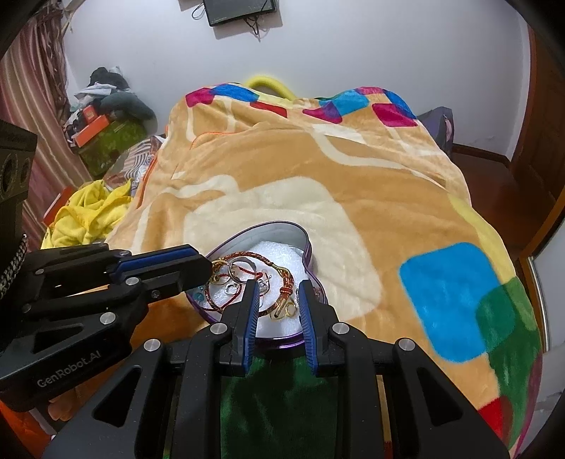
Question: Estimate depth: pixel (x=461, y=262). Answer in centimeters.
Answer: 13.7

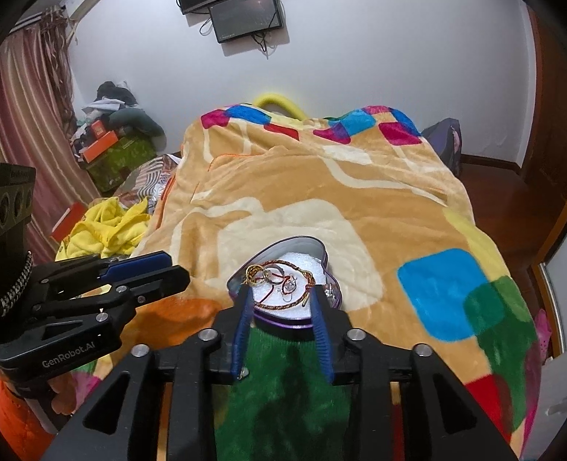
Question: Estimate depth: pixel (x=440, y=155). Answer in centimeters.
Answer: 102.1

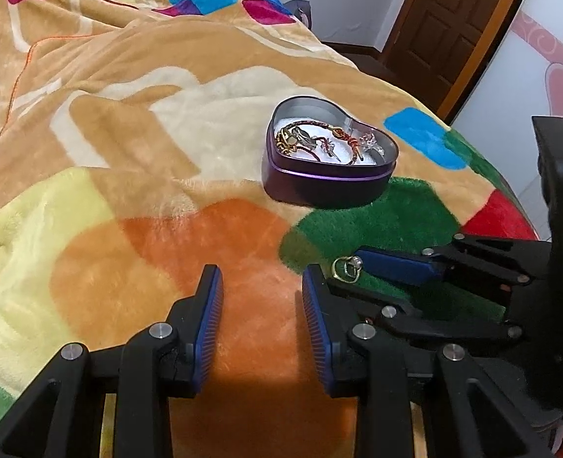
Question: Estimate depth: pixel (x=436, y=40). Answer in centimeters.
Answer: 150.1

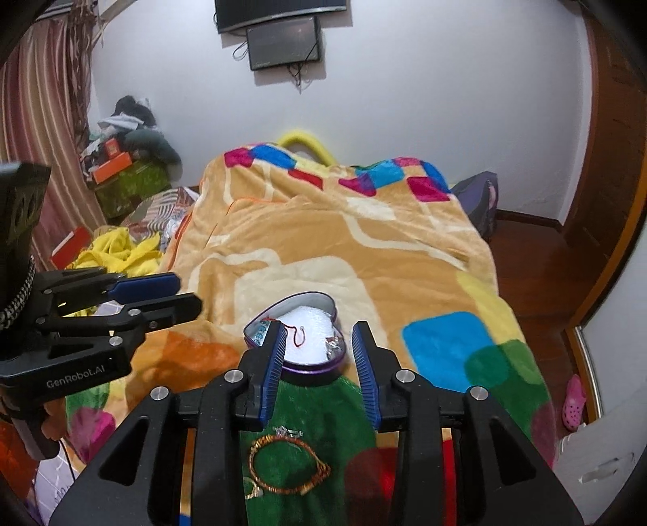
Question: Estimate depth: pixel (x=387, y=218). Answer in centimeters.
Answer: 58.4

